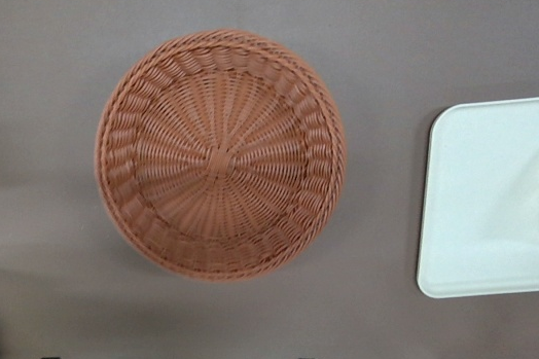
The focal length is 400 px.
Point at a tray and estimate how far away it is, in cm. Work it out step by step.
Position in the image: (482, 190)
Endpoints: (477, 103), (477, 295)
Size in the image = 295 − 103 = 192 px
True size ≈ 26.9 cm
Distance = focal length × true size / size in the image = 400 × 26.9 / 192 = 56.0 cm
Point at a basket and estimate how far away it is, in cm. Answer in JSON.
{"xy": [220, 154], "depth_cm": 50.4}
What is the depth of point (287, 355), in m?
0.619
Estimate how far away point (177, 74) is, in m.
0.464
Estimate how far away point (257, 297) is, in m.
0.586
